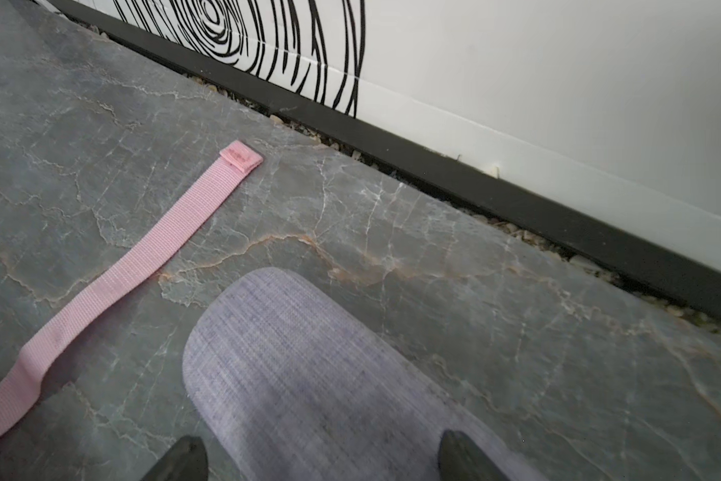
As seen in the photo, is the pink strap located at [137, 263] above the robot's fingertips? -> Yes.
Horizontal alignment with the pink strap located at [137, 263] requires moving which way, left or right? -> Left.
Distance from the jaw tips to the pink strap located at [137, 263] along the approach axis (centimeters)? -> Approx. 11.2 cm.
